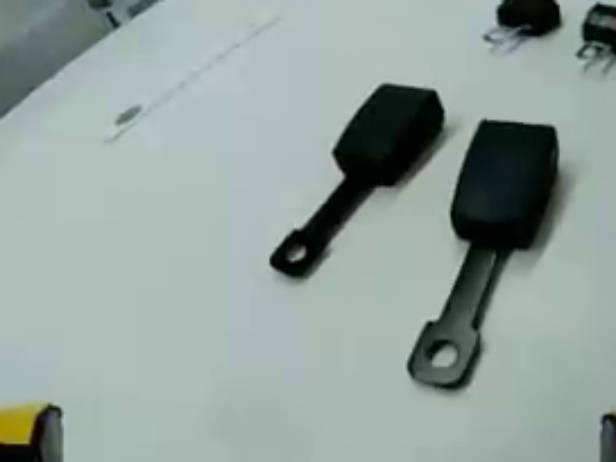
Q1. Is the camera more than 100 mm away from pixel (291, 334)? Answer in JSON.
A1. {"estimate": true}

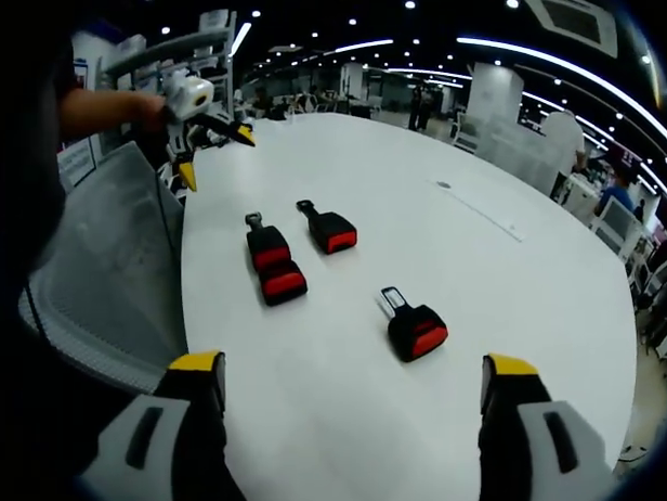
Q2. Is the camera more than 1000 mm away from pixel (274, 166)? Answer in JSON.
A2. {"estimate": false}

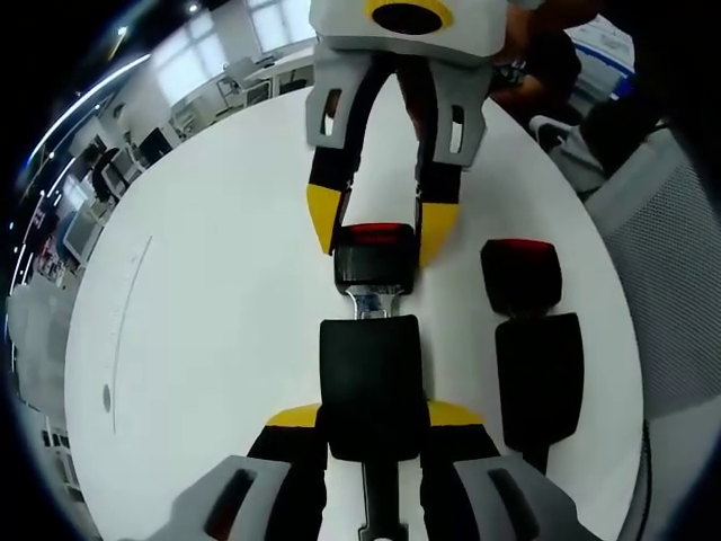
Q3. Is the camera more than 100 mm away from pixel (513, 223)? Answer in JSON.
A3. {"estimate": true}

